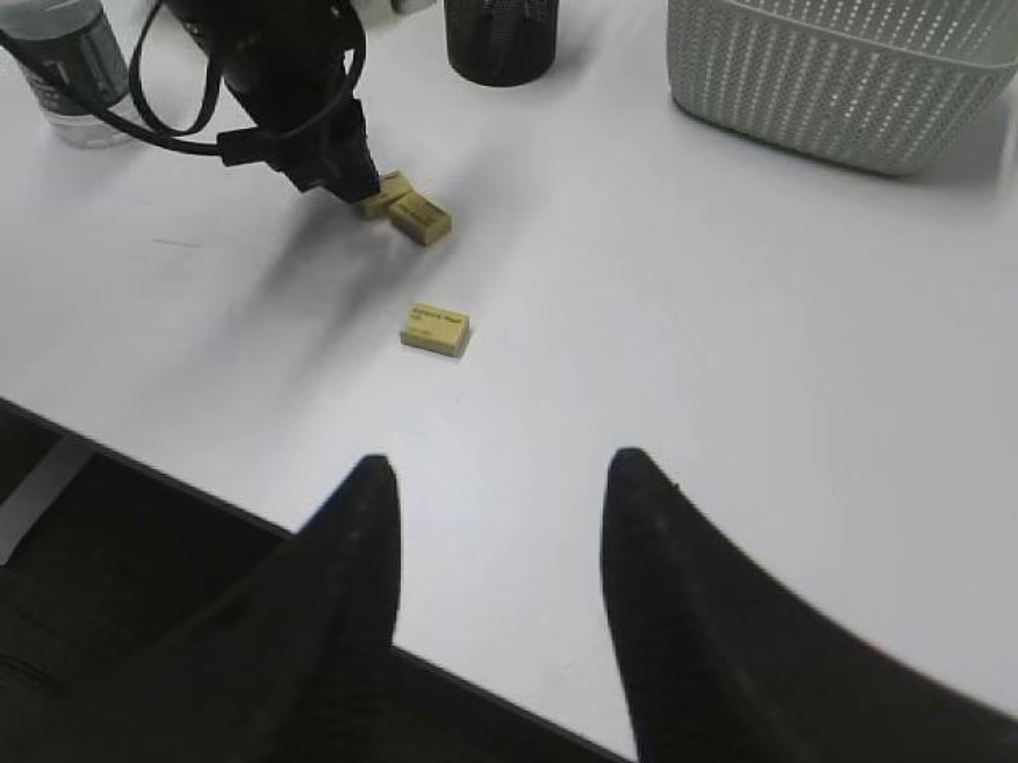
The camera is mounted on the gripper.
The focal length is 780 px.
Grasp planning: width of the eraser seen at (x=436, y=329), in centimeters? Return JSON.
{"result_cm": 2.2}
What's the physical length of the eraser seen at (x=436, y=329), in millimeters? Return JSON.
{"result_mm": 31}
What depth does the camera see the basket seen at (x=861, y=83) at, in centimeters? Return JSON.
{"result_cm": 42.1}
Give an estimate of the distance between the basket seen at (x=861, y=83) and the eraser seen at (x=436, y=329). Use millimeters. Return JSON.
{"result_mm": 263}
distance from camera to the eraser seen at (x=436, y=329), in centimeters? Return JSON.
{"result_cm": 38.4}
